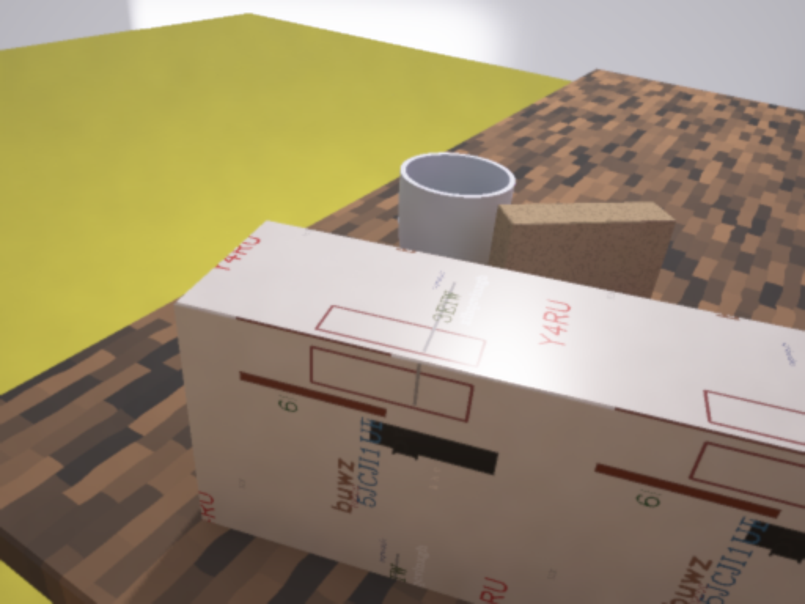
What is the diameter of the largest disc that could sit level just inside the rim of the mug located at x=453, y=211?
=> 7.6 cm
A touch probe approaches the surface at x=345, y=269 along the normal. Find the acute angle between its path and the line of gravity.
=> 0 deg
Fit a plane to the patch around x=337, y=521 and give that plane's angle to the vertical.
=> 0 deg
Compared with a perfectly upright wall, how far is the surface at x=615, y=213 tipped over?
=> 89 deg
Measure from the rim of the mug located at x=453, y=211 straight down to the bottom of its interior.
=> 7.1 cm
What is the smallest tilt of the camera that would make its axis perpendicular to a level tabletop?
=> 57 deg
